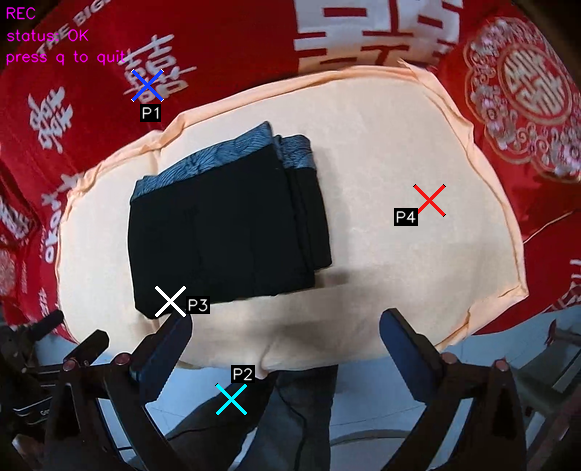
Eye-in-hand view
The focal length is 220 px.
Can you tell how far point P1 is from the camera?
about 28.1 centimetres
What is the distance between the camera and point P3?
about 25.1 centimetres
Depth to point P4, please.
about 25.8 centimetres
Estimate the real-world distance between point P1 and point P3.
about 39.5 centimetres
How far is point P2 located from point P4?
about 54.5 centimetres
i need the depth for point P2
about 41.1 centimetres
